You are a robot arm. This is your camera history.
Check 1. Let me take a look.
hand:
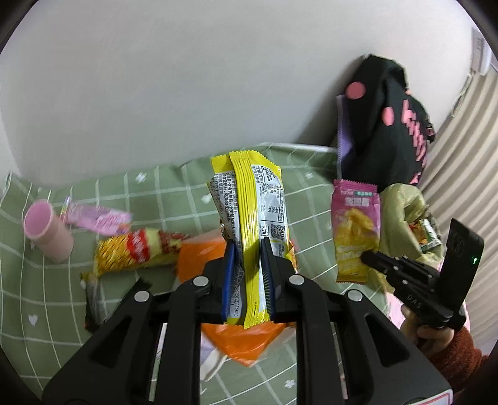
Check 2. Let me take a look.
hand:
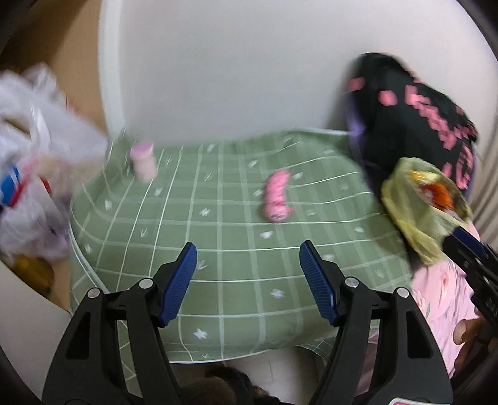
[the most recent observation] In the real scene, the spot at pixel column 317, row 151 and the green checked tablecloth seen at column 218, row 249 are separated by 30.2 cm, point to point.
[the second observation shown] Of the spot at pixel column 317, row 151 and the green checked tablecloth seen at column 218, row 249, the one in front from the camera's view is the green checked tablecloth seen at column 218, row 249.
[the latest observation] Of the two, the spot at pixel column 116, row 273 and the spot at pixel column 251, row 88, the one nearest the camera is the spot at pixel column 116, row 273.
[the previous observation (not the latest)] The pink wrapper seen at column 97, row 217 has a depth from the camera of 19.2 cm.
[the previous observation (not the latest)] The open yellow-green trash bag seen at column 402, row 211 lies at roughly 26.7 cm from the camera.
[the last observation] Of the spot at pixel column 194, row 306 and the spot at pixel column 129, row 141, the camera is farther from the spot at pixel column 129, row 141.
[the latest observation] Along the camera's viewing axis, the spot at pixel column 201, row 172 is 40.5 cm out.
